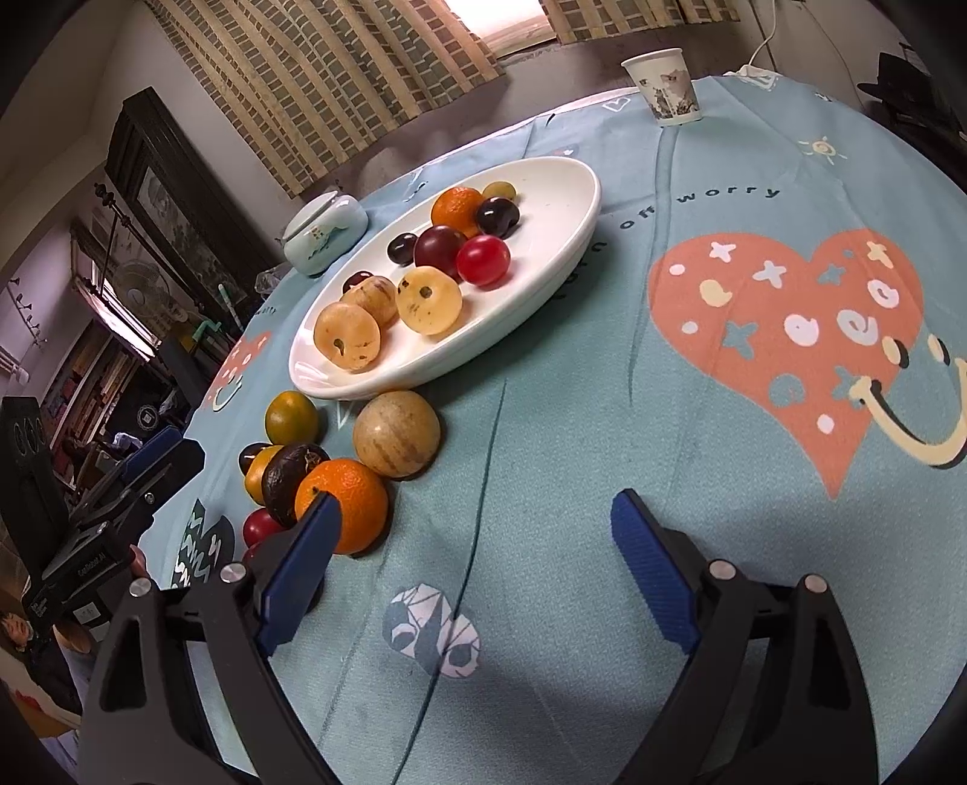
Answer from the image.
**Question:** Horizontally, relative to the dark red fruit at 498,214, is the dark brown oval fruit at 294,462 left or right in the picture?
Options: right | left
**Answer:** left

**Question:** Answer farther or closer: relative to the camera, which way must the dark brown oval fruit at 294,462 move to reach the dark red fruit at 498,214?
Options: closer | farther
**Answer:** farther

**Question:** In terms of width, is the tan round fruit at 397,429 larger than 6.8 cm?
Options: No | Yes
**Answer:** No

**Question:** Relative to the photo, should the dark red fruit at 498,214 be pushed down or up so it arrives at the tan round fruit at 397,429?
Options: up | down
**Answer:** down

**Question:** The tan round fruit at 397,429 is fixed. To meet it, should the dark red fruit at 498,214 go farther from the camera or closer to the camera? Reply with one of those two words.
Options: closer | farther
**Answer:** closer

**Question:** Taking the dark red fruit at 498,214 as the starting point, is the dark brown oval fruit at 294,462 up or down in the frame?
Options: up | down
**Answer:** down

